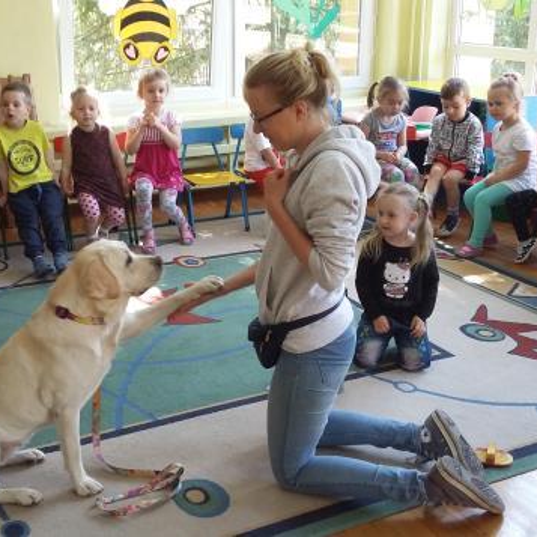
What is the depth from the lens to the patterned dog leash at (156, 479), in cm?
257.8
